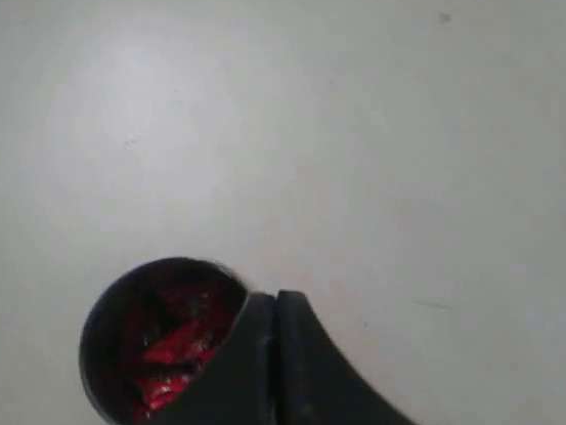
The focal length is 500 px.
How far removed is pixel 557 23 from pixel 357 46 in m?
0.118

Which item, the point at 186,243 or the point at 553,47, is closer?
the point at 186,243

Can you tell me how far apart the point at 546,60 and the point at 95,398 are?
287 mm

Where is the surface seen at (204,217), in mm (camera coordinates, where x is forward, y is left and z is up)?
(272, 43, -3)

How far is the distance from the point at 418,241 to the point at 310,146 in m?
0.077

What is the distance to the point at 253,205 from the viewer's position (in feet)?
0.898

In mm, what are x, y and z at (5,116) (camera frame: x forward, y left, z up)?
(293, 162, 56)

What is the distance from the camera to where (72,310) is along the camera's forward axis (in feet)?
0.857

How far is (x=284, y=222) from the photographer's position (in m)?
0.271

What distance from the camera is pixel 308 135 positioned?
0.283 metres

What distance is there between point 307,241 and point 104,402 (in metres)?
0.126

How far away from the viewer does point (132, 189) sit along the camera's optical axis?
0.278 m

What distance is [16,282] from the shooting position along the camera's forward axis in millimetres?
266

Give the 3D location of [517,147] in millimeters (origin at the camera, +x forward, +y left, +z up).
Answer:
(278, -128, 35)

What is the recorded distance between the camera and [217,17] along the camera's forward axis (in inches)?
12.07

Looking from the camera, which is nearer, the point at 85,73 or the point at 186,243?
the point at 186,243

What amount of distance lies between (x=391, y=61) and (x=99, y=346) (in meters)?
0.217

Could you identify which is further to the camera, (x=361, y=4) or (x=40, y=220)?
(x=361, y=4)

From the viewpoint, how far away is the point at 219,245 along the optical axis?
0.880 ft

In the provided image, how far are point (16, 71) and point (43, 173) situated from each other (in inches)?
2.79

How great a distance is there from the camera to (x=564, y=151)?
0.909 feet
